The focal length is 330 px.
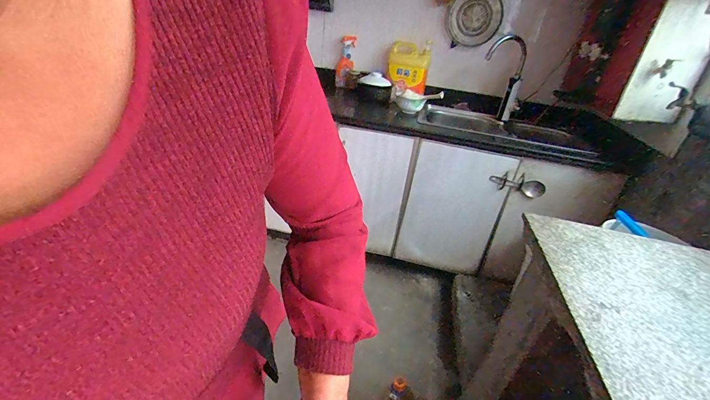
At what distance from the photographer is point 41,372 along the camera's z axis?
0.162 meters

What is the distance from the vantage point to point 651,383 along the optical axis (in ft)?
1.422

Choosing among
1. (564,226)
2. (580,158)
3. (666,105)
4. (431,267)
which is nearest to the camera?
(564,226)

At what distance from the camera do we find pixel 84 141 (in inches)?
6.01

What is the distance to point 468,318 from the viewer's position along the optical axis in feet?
4.570

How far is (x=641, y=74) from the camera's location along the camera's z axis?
1043 millimetres

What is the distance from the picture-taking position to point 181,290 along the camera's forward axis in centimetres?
20.1

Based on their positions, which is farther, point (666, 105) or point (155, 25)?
point (666, 105)

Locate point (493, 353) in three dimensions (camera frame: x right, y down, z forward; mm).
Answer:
(524, 584, 1243)

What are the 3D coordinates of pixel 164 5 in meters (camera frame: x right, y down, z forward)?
(-0.094, -0.096, 0.161)

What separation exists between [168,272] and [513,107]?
1.564 metres

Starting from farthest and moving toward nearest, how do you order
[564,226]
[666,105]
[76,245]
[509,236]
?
[509,236] → [666,105] → [564,226] → [76,245]

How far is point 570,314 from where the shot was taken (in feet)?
1.741

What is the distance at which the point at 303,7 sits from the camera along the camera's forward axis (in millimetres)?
213

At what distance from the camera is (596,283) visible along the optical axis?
59.5cm

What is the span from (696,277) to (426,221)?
0.914 m

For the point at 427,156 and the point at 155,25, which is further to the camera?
the point at 427,156

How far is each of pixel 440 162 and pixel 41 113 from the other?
1338 millimetres

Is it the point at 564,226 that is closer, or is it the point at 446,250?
the point at 564,226

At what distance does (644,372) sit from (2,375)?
65.1 centimetres

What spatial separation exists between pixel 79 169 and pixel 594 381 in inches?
23.79

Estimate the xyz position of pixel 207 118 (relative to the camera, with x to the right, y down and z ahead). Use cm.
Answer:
(-8.4, -4.7, 18.7)

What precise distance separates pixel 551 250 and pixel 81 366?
0.741 metres
